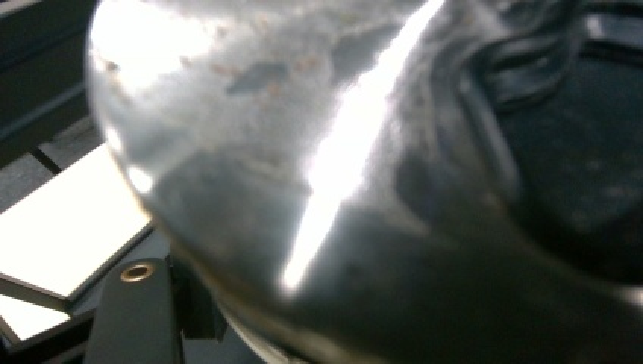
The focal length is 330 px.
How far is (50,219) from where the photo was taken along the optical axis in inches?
13.17

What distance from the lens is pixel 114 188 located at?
0.358 metres

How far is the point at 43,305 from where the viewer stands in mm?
288

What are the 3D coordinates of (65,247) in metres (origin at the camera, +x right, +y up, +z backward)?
(-0.249, -0.064, -0.318)

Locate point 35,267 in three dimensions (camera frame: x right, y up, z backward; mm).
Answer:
(-268, -80, -306)

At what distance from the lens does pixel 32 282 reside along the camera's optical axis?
0.978 feet

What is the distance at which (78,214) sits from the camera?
338mm

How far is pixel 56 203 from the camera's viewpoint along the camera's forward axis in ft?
1.130

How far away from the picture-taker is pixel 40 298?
0.954 feet

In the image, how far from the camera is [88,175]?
36.5 centimetres

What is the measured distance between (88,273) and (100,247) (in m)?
0.026

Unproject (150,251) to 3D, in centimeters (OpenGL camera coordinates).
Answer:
(-16.7, -6.7, -32.0)

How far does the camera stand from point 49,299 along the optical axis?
0.952ft
